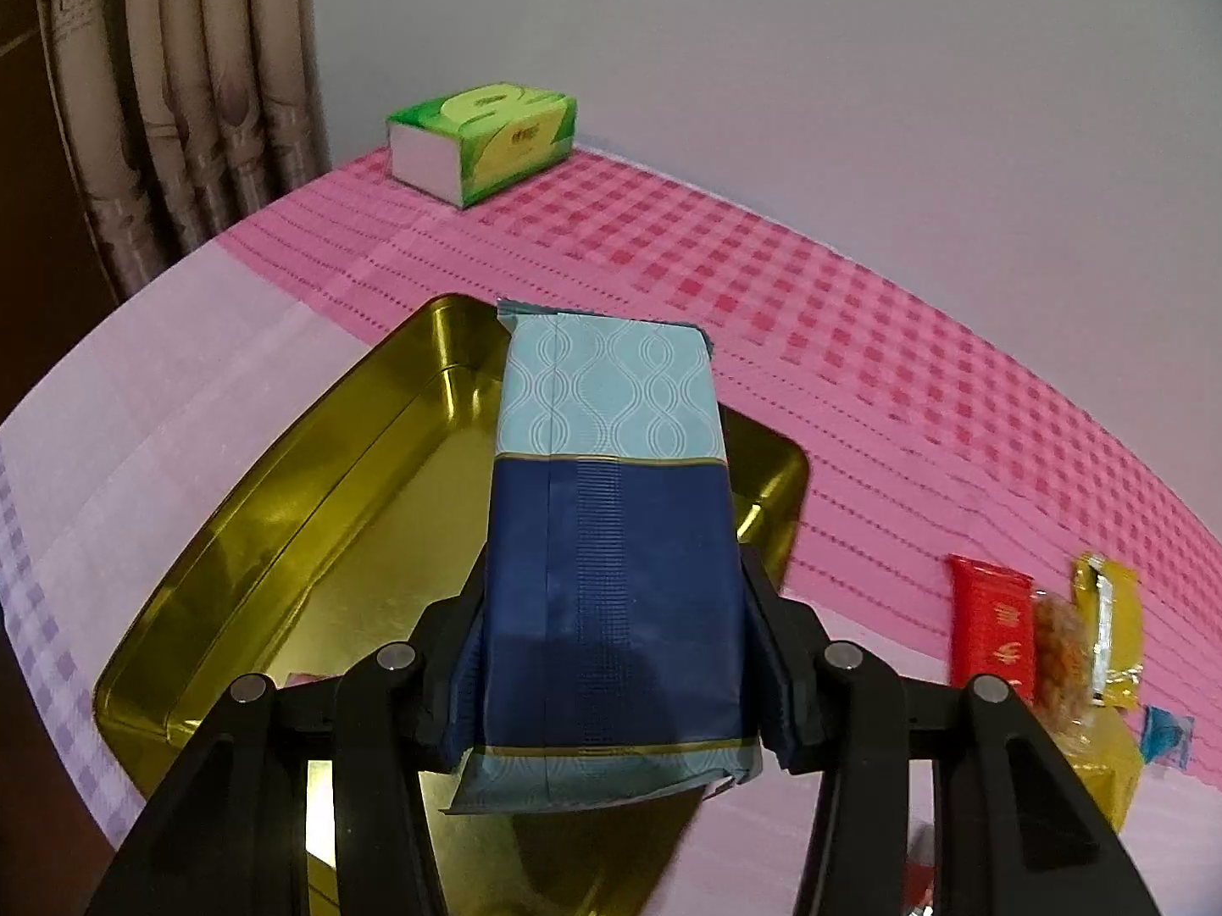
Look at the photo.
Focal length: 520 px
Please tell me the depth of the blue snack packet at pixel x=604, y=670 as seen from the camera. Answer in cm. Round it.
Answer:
~8 cm.
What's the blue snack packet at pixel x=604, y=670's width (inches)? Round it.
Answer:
~2 in.
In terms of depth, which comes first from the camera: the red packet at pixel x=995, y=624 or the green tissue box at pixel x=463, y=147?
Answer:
The red packet.
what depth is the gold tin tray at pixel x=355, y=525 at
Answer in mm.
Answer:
~198 mm.
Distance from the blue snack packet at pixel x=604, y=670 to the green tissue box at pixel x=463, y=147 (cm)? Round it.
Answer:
~35 cm.
